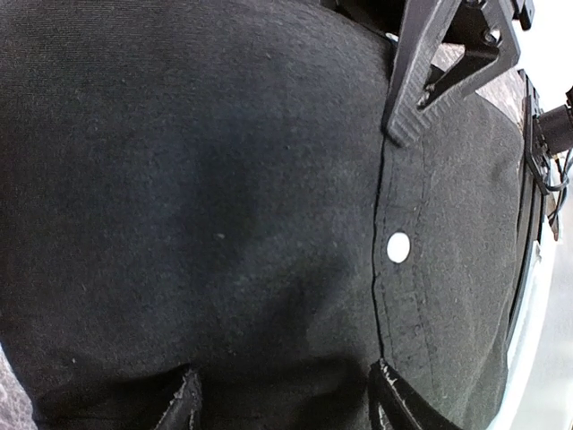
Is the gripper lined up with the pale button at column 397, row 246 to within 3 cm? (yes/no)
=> no
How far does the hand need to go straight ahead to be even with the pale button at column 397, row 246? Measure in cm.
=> 4.9 cm
